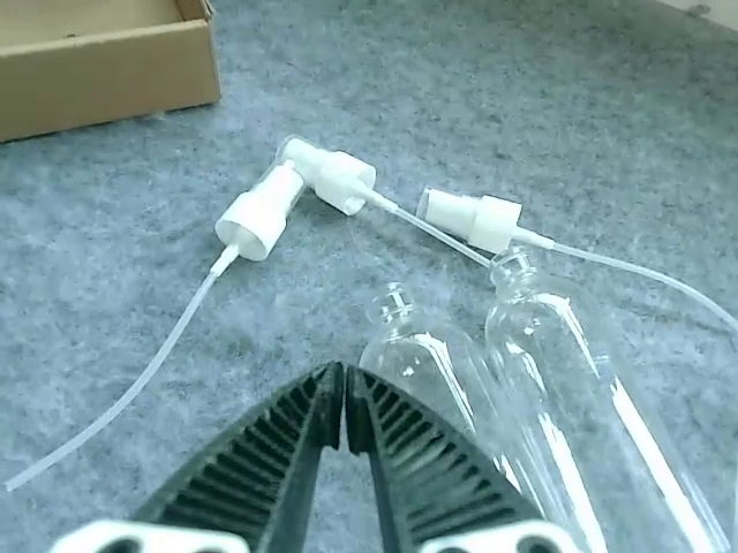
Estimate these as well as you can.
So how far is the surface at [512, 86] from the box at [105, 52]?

About 20.1 cm, straight-line.

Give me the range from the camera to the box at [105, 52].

Estimated at 20.7 cm.

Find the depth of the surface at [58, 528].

It's about 15.2 cm away.

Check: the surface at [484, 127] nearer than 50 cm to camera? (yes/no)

Yes

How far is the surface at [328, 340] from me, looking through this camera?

19.5 cm.

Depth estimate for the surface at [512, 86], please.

It's about 28.9 cm away.

